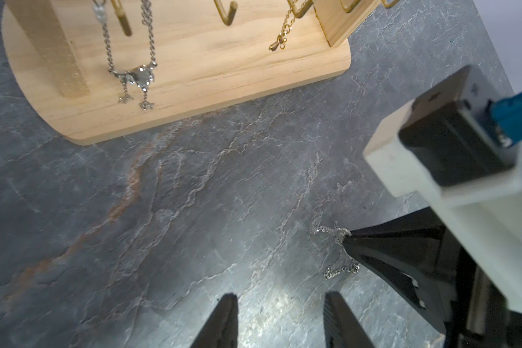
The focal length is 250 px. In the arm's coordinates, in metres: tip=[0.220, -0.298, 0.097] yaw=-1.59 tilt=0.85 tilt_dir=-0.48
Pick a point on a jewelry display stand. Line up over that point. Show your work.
Jewelry display stand: at (219, 67)
Spot straight below the gripper: (223, 279)
Error right in the image ≈ -0.014 m
Error up in the image ≈ 0.140 m
Image right, in the arm's axes = (cos(yaw), sin(yaw)) = (cos(-1.59), sin(-1.59)) = (-0.019, -1.000)
Image up, in the arm's axes = (-sin(yaw), cos(yaw)) = (1.000, -0.019)
Move = error right · image right + error up · image up = -0.014 · (-0.019, -1.000) + 0.140 · (1.000, -0.019) = (0.140, 0.011) m
Target = tip + move = (0.220, -0.298) + (0.140, 0.011) = (0.360, -0.287) m
Distance to move = √(0.140² + 0.011²) = 0.140 m
Lined up before the move (within 0.02 m)? 0.140 ≥ 0.02, so no
